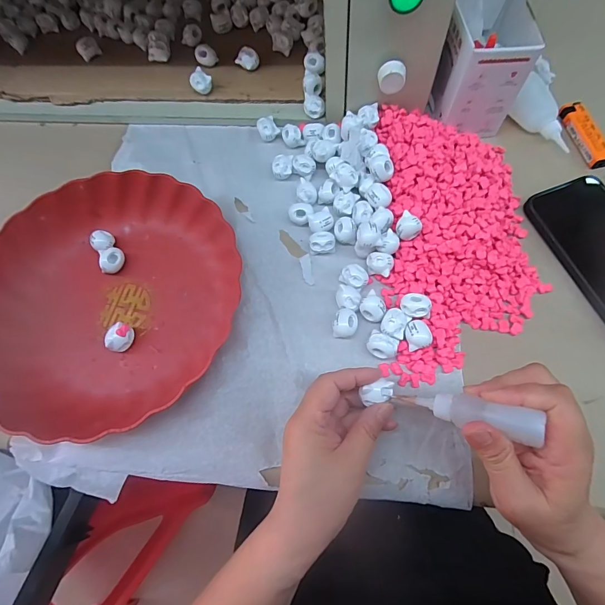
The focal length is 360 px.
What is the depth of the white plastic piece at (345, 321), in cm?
32.4
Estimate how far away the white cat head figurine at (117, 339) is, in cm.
33.1
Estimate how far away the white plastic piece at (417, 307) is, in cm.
31.7
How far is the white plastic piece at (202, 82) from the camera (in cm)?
42.8
